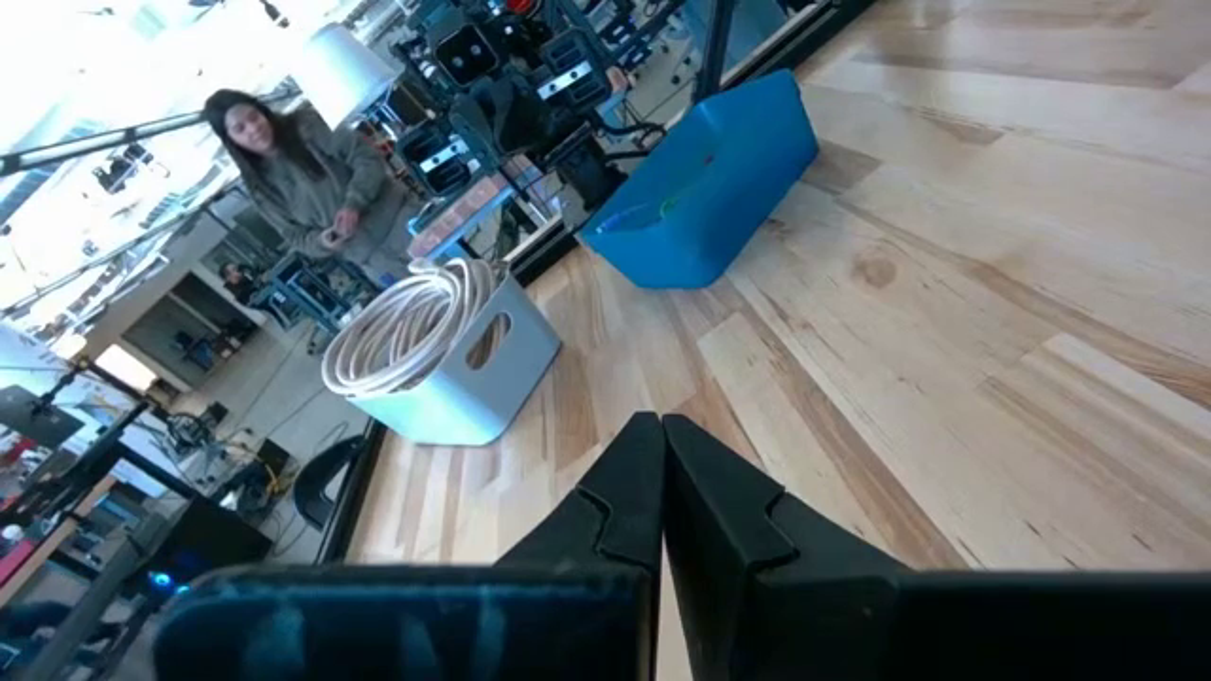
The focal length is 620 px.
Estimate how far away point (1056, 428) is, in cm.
22.7
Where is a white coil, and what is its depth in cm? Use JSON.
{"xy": [375, 349], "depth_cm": 57.5}
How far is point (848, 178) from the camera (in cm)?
44.5
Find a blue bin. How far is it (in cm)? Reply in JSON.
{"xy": [670, 229], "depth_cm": 44.7}
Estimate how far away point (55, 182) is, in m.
3.96
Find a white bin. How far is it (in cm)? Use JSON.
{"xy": [464, 403], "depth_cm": 49.5}
